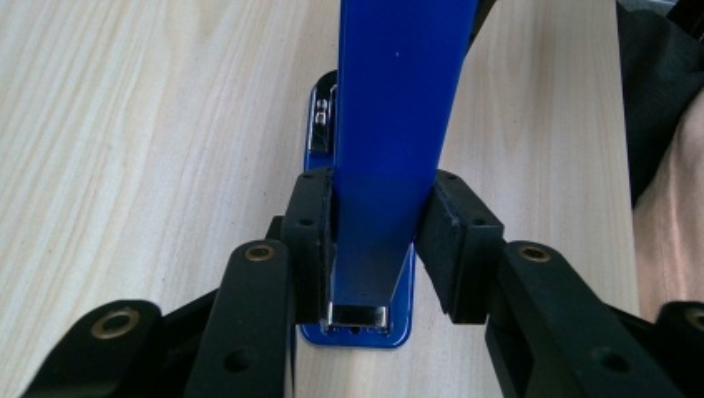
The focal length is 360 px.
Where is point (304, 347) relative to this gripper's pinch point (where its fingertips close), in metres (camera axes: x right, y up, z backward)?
(-0.031, -0.063, -0.047)

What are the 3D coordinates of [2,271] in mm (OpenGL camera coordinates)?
(-159, -33, -163)

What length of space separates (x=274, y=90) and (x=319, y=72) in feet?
0.088

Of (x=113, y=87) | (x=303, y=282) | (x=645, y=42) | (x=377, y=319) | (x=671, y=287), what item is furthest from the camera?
(x=645, y=42)

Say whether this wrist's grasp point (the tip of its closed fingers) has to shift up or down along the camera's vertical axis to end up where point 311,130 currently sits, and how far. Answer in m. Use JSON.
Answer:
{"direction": "up", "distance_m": 0.035}

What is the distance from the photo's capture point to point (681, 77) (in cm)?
23.6

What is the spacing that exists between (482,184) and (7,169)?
236 millimetres

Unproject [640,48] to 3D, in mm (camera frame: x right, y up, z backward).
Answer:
(200, 105, -248)

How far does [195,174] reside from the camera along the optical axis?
7.07 inches

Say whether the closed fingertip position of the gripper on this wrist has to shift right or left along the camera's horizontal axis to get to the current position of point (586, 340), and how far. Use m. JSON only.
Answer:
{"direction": "right", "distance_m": 0.024}

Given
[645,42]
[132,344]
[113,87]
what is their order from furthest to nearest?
1. [645,42]
2. [113,87]
3. [132,344]

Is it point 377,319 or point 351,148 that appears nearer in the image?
point 351,148

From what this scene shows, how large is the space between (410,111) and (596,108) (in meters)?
0.182

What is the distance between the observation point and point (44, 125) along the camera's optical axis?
0.603 ft

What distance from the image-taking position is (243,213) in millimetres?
175

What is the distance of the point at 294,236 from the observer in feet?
0.243

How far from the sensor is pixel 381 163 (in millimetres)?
84

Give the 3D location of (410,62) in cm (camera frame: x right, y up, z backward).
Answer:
(1.1, 2.6, -6.9)

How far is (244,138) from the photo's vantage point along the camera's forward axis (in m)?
0.186

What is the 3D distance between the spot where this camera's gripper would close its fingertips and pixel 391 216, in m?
0.017

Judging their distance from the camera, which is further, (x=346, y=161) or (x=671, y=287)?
(x=671, y=287)

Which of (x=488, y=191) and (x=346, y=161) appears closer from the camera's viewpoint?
(x=346, y=161)

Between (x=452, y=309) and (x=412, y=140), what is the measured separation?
40 mm

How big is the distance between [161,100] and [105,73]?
36 mm

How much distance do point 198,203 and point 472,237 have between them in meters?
0.143

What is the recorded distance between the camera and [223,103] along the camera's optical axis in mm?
192

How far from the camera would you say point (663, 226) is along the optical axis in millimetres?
183
